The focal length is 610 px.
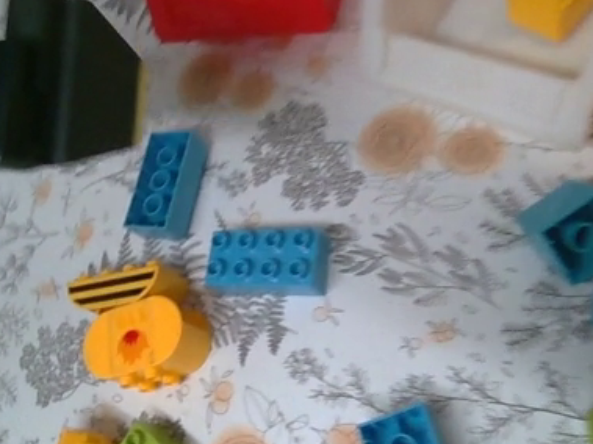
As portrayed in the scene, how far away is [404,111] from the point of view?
34.6cm

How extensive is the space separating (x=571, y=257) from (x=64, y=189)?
32.7cm

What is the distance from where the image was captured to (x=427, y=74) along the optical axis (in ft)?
1.003

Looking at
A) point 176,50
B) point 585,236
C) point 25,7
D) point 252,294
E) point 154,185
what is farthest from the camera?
point 176,50

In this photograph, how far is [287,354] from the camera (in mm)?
317

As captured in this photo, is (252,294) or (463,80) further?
(252,294)

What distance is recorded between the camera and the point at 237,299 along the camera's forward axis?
0.341 meters

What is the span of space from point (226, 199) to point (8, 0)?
176mm

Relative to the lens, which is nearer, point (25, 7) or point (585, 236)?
point (25, 7)

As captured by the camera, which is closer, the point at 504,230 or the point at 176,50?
the point at 504,230

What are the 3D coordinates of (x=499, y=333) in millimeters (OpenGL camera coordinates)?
(94, -52, -280)

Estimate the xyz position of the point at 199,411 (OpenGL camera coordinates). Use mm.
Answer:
(-52, -103, -323)

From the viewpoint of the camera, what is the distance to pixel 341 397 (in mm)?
296

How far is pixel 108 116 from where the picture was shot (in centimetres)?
23.1

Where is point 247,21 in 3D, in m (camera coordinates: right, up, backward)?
(-0.029, 0.120, -0.376)

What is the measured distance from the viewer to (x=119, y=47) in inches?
9.24

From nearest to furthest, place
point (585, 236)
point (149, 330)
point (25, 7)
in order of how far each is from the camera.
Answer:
point (25, 7)
point (585, 236)
point (149, 330)

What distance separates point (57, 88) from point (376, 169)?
17.8 cm

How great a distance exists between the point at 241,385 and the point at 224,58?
8.60 inches

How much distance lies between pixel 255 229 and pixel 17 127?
16.8cm

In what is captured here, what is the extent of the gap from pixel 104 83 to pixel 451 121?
0.610 feet

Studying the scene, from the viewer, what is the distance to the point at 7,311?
0.405 metres

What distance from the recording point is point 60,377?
0.368 metres
